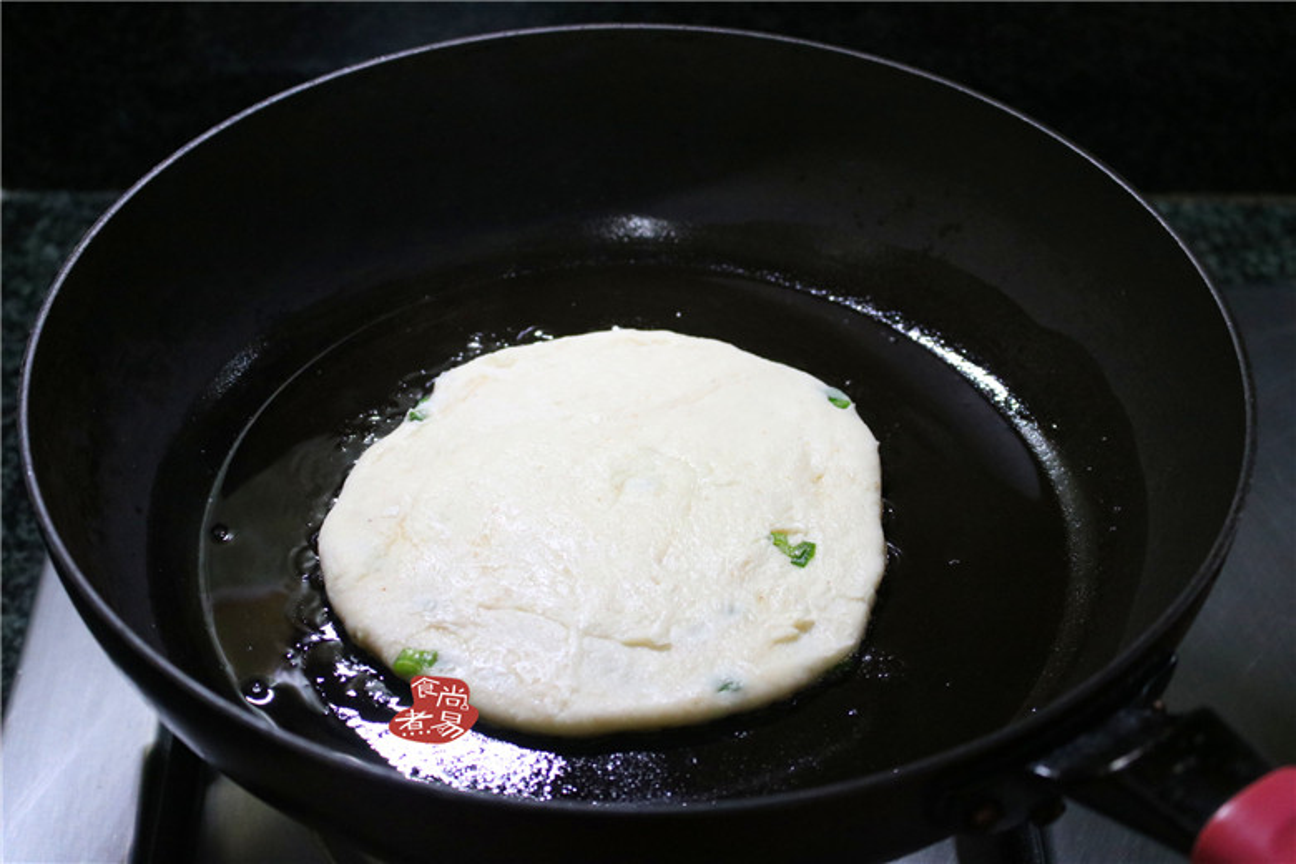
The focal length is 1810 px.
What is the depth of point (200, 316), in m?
0.554
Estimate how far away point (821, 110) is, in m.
0.591
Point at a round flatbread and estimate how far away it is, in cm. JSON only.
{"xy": [613, 534], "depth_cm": 49.4}
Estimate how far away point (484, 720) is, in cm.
45.8
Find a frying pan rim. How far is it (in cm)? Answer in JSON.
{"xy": [841, 788], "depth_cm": 37.3}
